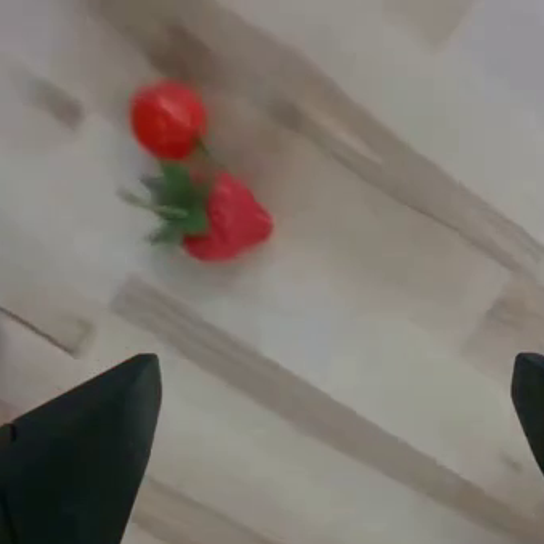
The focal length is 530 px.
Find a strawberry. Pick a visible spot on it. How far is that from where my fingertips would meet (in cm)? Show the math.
Where the fingertips would meet: at (353, 377), depth ~ 10.9 cm
Strawberry: at (225, 220), depth ~ 17.4 cm
Ahead = object depth - fingertip depth = 17.4 - 10.9 = 6.5 cm
Right of the fingertips ~ -3.6 cm
Down from the fingertips ~ -4.1 cm
Straight-line distance = sqrt(ahead**2 + right**2 + down**2) = sqrt(6.5**2 + (-3.6)**2 + (-4.1)**2) = 8.5 cm
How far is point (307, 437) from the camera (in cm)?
22.4
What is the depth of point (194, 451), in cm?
22.4
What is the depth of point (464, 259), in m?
0.209
